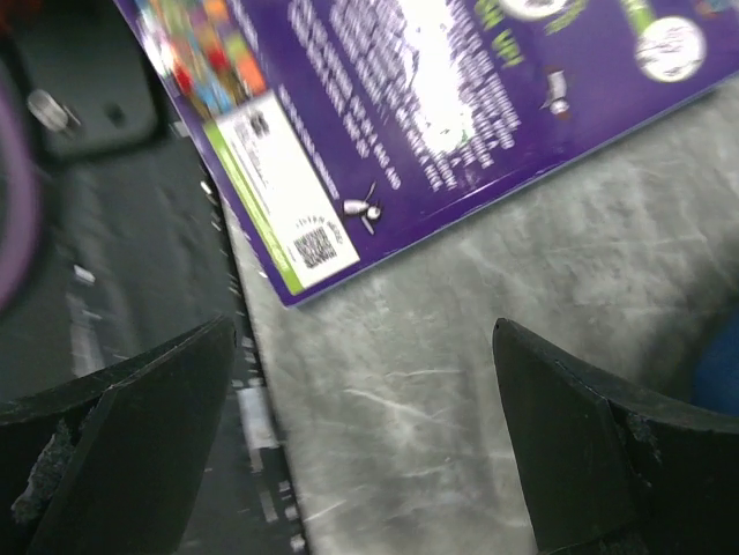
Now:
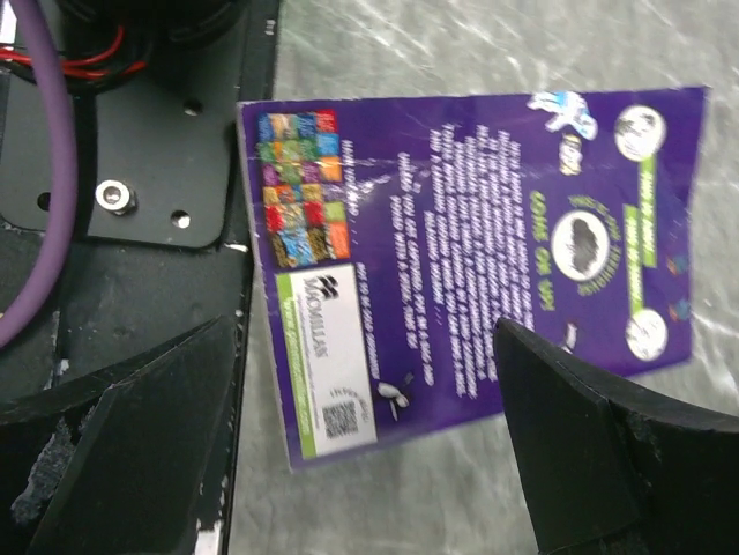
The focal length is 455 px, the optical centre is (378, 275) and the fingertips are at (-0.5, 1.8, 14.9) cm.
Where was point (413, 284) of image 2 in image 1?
[342, 89]
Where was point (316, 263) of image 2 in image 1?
[237, 105]
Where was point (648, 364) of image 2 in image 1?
[683, 85]
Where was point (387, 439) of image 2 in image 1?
[370, 255]
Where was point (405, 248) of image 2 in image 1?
[321, 56]
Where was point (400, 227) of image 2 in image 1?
[305, 35]
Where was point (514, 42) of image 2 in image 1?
out of view
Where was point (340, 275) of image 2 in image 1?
[264, 109]
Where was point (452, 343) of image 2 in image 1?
[408, 138]
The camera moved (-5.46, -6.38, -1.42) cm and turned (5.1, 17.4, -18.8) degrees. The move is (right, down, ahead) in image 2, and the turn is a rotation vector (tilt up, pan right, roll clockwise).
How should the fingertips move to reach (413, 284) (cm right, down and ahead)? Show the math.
Match in image 1: (342, 89)
Lens distortion: small
Corrected for the turn = (342, 89) rotated by (-5.1, -17.4, 18.8) degrees = (260, 102)
Shift in y = 102 - 284 = -182 px
Pixels from centre = 102 - 275 = -173 px
Depth = (focal length · move down - pixels from centre · move ahead) / shift = (455 · (-6.38) - (-173) · (-1.42)) / (-182) = (-2902.9 - 245.66) / (-182) = -3148.56 / (-182) = 17.3 cm
Right of the camera = (x - centre x) · depth / focal length = (413 - 378) · 17.3 / 455 = 1.3 cm
Down from the camera = (y - centre y) · depth / focal length = (284 - 275) · 17.3 / 455 = 0.3 cm
From the fingertips = (right, down, depth) - fingertips = (1.3, 0.3, 17.3) - (-0.5, 1.8, 14.9) = (1.8, -1.5, 2.4) cm
Between the fingers? no
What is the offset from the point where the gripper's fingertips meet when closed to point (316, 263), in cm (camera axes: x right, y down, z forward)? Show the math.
Match in image 1: (237, 105)
Lens distortion: small
Corrected for the turn = (237, 105) rotated by (-5.1, -17.4, 18.8) degrees = (142, 67)
Shift in y = 67 - 263 = -196 px
Pixels from centre = 67 - 275 = -208 px
Depth = (focal length · move down - pixels from centre · move ahead) / shift = (455 · (-6.38) - (-208) · (-1.42)) / (-196) = (-2902.9 - 295.36) / (-196) = -3198.26 / (-196) = 16.3 cm
Right of the camera = (x - centre x) · depth / focal length = (316 - 378) · 16.3 / 455 = -2.2 cm
Down from the camera = (y - centre y) · depth / focal length = (263 - 275) · 16.3 / 455 = -0.4 cm
From the fingertips = (right, down, depth) - fingertips = (-2.2, -0.4, 16.3) - (-0.5, 1.8, 14.9) = (-1.7, -2.2, 1.4) cm
Between the fingers? no
